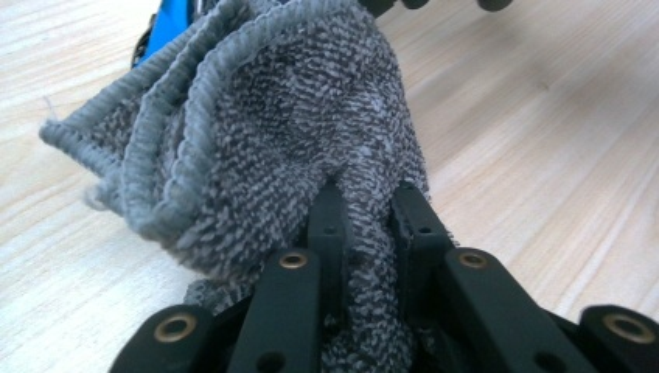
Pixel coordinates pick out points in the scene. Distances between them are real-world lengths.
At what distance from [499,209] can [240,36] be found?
0.402 ft

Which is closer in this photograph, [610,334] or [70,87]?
[610,334]

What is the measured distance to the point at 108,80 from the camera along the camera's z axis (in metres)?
0.14

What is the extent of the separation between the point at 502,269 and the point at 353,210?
0.04 m

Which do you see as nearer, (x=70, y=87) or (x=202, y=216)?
(x=202, y=216)

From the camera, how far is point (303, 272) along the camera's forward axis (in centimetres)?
6.4

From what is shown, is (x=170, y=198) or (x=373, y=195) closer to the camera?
(x=170, y=198)

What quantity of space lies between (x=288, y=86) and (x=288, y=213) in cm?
3.1

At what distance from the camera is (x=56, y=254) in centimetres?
10.9

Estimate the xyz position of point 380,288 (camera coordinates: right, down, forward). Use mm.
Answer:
(11, 23, 76)

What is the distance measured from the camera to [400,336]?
0.08 metres

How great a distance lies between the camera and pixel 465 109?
160 millimetres

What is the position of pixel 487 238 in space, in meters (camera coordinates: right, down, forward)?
(0.064, 0.021, 0.137)

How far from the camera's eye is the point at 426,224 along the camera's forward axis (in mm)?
75

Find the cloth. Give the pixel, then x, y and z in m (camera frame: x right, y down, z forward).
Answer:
(266, 131), at (-0.015, -0.013, 0.082)

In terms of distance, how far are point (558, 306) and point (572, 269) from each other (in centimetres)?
1.8

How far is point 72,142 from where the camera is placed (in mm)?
68

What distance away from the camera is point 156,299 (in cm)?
10.9
